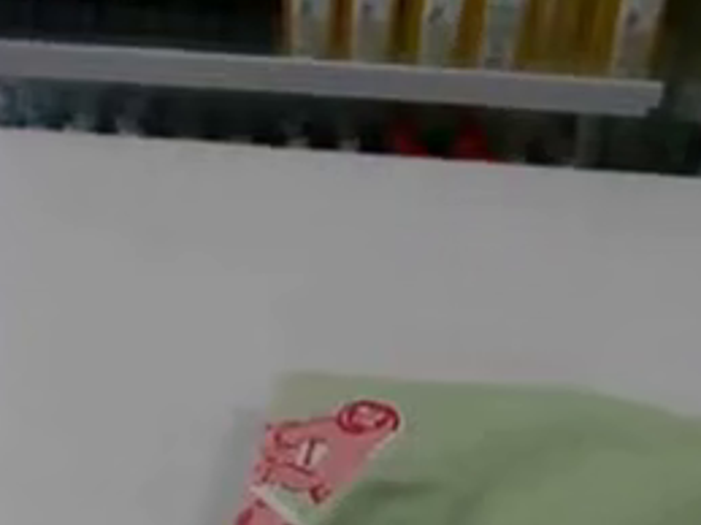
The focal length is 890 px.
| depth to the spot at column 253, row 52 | 104 centimetres |
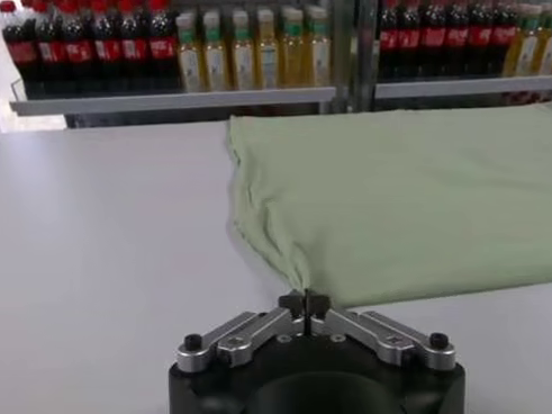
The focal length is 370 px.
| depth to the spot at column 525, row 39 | 106 centimetres |
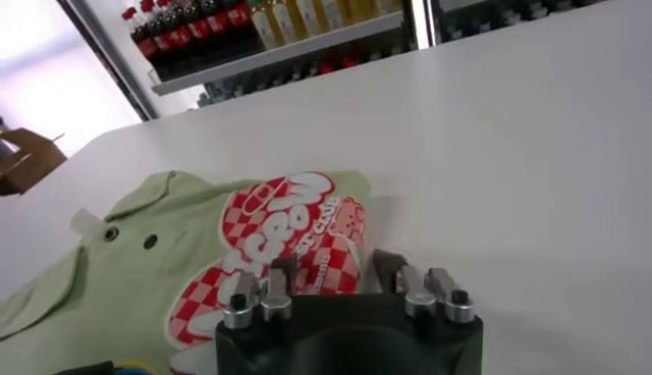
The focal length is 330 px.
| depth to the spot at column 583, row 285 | 17 centimetres |
